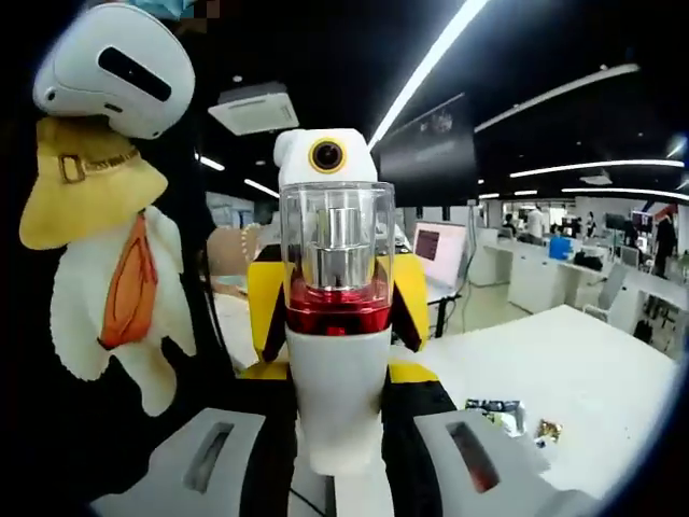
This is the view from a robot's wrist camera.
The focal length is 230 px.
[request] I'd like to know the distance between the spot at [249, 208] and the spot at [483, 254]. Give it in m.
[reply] 4.95 m.
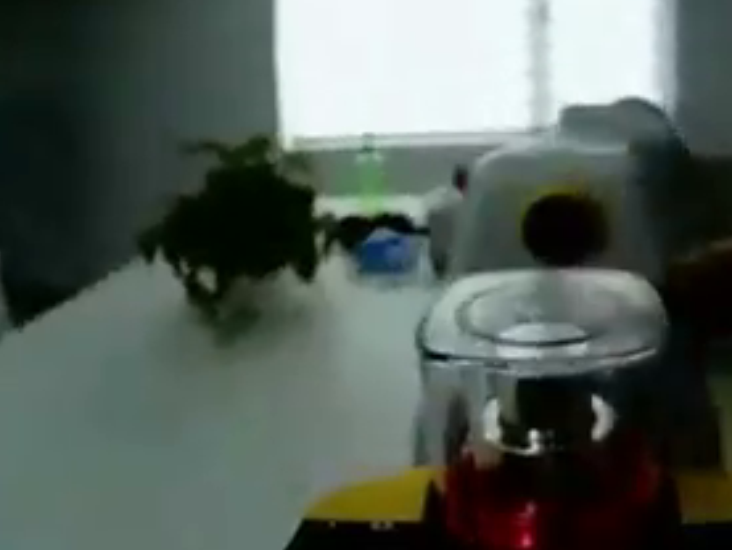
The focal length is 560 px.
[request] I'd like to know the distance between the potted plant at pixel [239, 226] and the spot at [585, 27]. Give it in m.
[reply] 1.76 m.
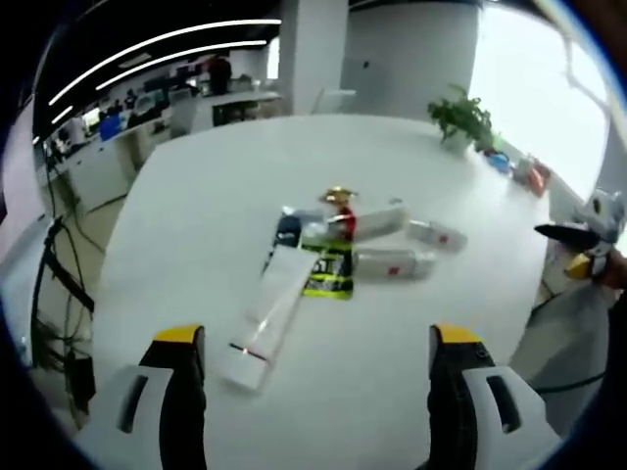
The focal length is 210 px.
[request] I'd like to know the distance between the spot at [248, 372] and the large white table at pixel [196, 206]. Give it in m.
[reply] 0.33 m.
